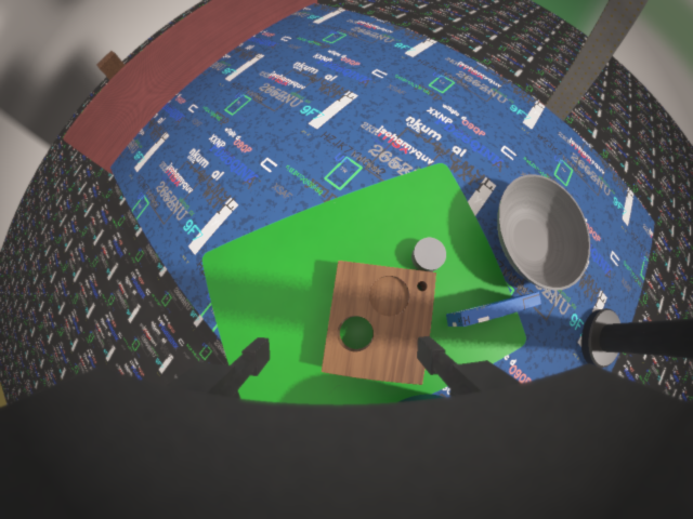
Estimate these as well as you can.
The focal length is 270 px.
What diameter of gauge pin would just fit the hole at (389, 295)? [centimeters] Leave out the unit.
4.5

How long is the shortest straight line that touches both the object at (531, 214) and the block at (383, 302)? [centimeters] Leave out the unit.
8.8

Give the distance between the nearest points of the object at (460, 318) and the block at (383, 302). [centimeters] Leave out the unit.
2.4

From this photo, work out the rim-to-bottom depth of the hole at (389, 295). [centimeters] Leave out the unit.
0.5

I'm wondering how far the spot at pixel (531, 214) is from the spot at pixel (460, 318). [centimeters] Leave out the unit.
20.5

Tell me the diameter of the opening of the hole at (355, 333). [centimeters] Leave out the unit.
4.0

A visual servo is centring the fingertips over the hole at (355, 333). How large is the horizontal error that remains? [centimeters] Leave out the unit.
0.5

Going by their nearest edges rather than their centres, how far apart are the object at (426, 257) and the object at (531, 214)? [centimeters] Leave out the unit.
6.9

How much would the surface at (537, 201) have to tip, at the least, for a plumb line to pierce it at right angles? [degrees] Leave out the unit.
45

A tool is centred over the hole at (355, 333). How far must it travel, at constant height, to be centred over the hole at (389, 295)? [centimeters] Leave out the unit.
5.6

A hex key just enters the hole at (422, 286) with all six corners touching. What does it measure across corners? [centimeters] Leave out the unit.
1.2

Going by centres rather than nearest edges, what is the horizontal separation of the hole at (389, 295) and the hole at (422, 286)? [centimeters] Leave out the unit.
3.8

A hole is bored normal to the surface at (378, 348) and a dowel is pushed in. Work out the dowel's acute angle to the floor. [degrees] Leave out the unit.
90

